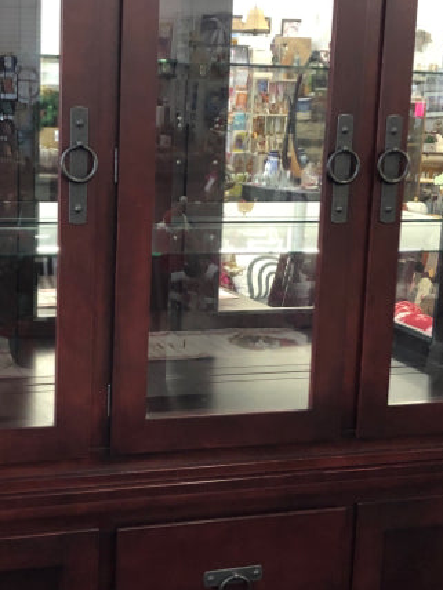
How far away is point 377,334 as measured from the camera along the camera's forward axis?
2.01 m

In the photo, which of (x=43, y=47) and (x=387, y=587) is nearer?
(x=43, y=47)

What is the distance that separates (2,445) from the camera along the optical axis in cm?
179

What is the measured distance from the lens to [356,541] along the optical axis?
2034 mm

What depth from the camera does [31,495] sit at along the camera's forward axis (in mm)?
1785

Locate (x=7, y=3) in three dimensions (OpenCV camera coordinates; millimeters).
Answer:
(-347, -474, 1752)

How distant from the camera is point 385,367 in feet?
6.65

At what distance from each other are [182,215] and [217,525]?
1.81 ft

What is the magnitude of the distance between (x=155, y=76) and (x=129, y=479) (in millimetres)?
680

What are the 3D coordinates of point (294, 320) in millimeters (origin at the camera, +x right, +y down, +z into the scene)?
(134, 47, 2009)

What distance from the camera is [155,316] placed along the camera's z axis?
1.89m

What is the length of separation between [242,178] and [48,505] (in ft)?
2.18

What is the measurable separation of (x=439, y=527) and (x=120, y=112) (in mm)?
1005

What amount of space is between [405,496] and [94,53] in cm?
100

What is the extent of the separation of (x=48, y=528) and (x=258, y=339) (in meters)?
0.53

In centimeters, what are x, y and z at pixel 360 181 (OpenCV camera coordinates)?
(25, -20, 195)

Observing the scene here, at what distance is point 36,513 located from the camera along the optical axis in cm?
180

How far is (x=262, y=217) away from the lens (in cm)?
199

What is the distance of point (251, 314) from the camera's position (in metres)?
2.05
